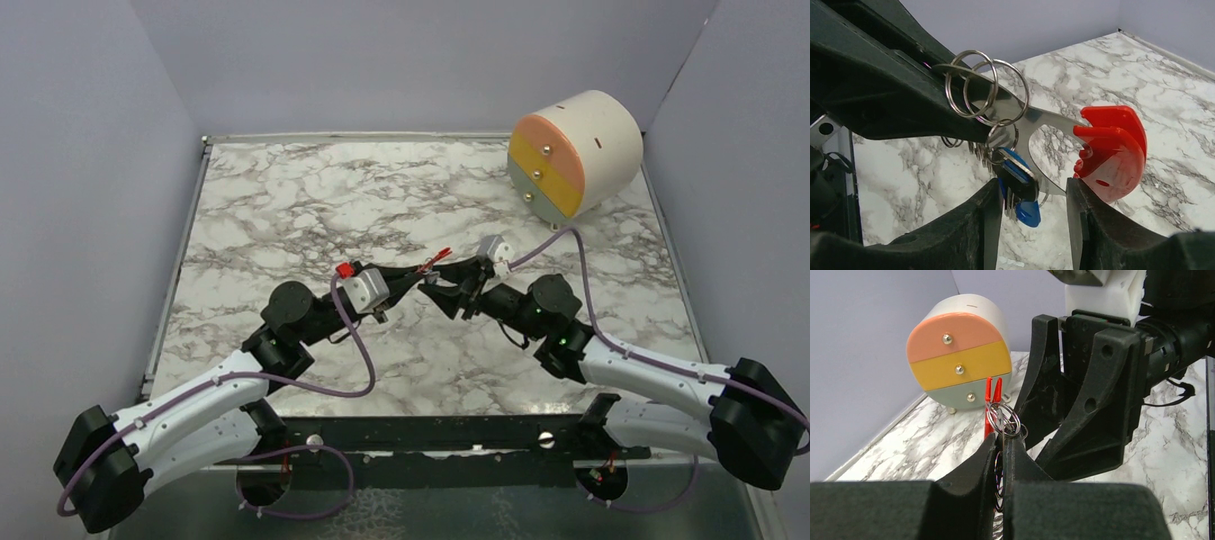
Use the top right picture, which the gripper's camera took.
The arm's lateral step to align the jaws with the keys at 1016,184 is 0.8 cm left.
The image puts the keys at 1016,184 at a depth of 12.9 cm.
